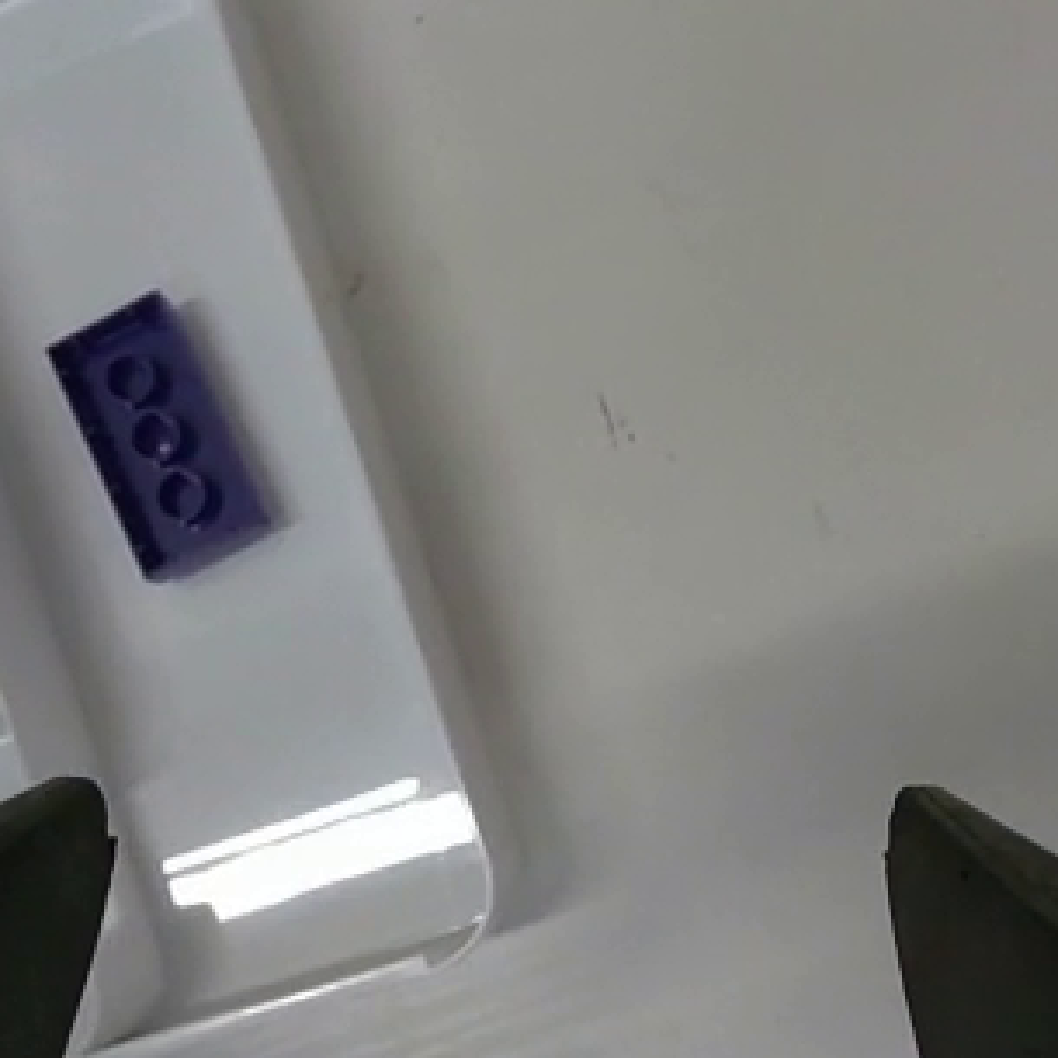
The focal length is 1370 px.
Prompt: Is the purple brick at pixel (133, 372) over 8cm across?
Response: Nope.

Prompt: With the gripper camera fixed, should the purple brick at pixel (133, 372) be shifted right or left to centre it horizontally?
Response: right

